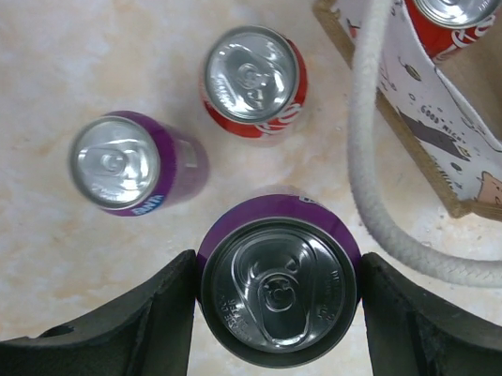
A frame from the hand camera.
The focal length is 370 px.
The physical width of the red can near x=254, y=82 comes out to 6 centimeters.
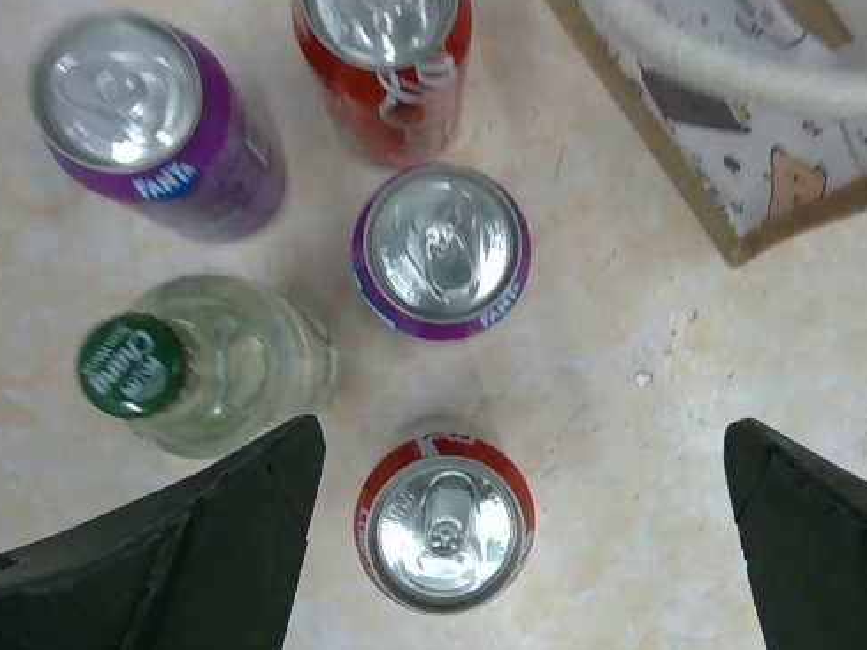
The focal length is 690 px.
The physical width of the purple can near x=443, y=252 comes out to 6 centimeters.
